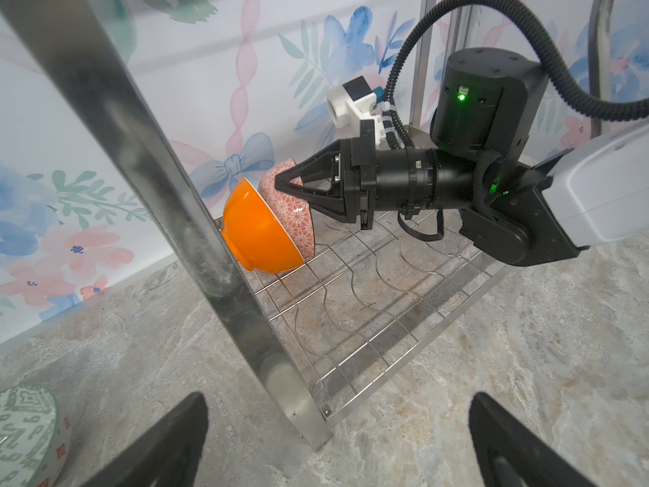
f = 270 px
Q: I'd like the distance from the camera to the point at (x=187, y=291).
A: 15.8 in
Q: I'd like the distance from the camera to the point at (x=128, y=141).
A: 4.0 in
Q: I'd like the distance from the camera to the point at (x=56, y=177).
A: 14.0 in
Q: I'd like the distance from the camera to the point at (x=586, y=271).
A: 12.8 in
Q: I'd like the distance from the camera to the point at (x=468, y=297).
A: 12.8 in
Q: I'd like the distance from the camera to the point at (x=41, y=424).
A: 10.2 in
